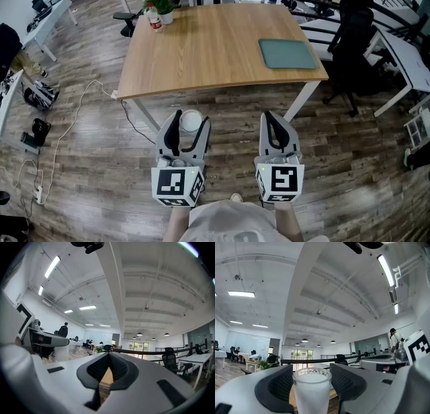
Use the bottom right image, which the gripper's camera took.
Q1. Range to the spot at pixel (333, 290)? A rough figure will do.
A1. 2.7 m.

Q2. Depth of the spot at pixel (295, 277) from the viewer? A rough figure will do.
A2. 0.8 m.

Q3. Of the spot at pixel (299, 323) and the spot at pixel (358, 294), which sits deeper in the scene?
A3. The spot at pixel (299, 323).

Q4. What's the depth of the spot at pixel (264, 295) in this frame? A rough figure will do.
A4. 2.3 m.

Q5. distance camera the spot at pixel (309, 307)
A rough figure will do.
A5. 3.8 m.

